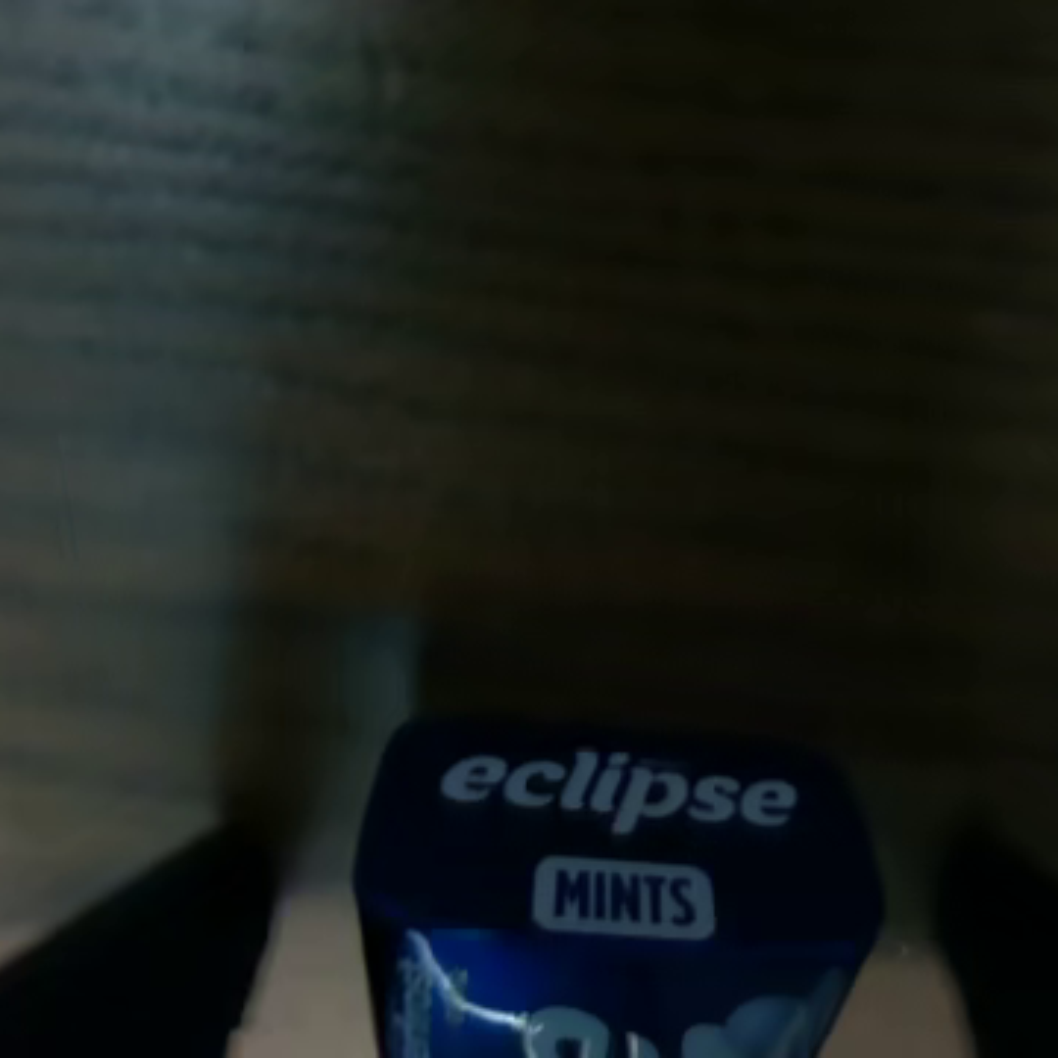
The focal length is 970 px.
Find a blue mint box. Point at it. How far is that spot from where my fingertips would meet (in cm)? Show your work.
Where the fingertips would meet: at (618, 833), depth ≈ 9.9 cm
Blue mint box: at (615, 883), depth ≈ 7.1 cm
Forward = object depth − fingertip depth = 7.1 − 9.9 = -2.8 cm
Right of the fingertips ≈ 0.0 cm
Down from the fingertips ≈ -0.5 cm
Distance = √(forward² + right² + down²) = √((-2.8)² + 0.0² + (-0.5)²) = 2.8 cm
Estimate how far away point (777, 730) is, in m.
0.086
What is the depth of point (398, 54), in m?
0.060
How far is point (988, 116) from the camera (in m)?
0.062
